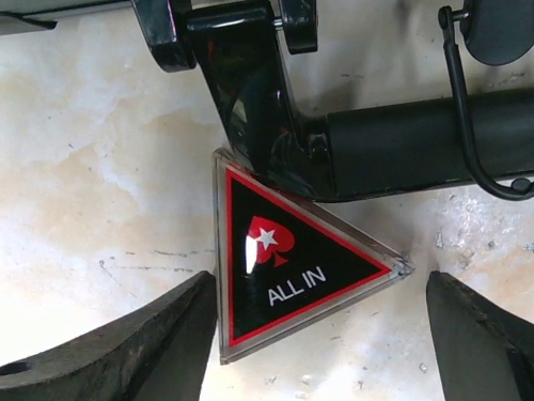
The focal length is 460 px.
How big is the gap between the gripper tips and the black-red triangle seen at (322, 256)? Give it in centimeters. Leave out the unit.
1.6
